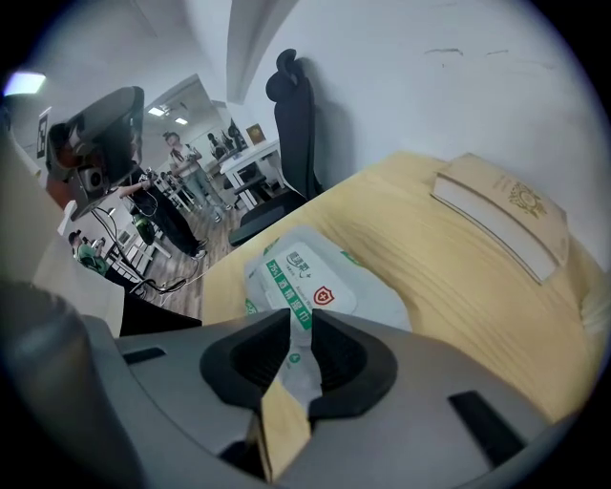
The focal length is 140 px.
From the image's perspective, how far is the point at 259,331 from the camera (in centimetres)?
6.5

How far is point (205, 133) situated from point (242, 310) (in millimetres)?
6338

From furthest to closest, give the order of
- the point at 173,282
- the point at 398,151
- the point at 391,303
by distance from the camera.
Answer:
the point at 173,282, the point at 398,151, the point at 391,303

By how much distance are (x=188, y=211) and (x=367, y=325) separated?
524.6 cm

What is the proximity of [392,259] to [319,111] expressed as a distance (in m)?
0.710

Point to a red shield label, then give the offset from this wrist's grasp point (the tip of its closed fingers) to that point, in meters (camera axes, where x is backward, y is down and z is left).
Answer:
(320, 291), offset (-0.020, -0.007, -0.021)

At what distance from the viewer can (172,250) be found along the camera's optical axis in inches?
100.15

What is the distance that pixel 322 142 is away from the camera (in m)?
0.666

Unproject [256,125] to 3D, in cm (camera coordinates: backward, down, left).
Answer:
(-145.2, -142.3, 59.4)

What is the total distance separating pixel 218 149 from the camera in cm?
315.9

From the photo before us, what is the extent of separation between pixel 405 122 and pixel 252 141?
186.2cm

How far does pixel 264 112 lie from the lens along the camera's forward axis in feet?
3.456

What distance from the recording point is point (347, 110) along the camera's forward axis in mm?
402

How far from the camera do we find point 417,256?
15.1 cm

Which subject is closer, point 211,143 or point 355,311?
point 355,311

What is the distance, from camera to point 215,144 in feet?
10.864

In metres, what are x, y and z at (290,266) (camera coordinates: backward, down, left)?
(-0.156, 0.029, 0.015)

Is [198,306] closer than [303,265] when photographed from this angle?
No
